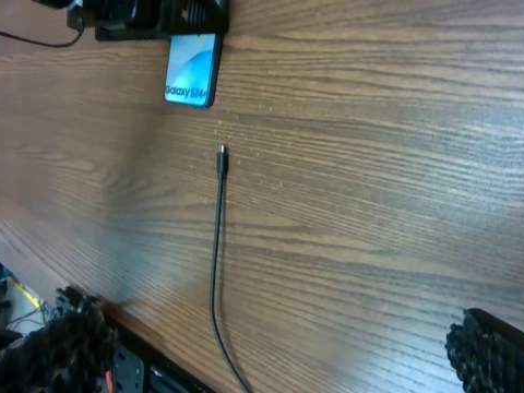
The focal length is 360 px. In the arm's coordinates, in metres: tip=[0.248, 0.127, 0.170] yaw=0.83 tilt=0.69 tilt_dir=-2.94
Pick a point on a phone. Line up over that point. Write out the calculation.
Phone: at (197, 49)
Where the gripper would land: (433, 236)
Error right in the picture ≈ -0.236 m
Error up in the picture ≈ 0.172 m
Picture right, in the arm's axes = (cos(yaw), sin(yaw)) = (cos(0.83), sin(0.83)) = (0.675, 0.738)
Picture up, in the arm's axes = (-sin(yaw), cos(yaw)) = (-0.738, 0.675)
Move = error right × picture right + error up × picture up = -0.236 × (0.675, 0.738) + 0.172 × (-0.738, 0.675) = (-0.286, -0.058) m
Target = tip + move = (0.248, 0.127) + (-0.286, -0.058) = (-0.038, 0.069) m
Distance to move = √((-0.286)² + (-0.058)²) = 0.292 m
Already lined up (within 0.02 m)? 0.292 ≥ 0.02, so no
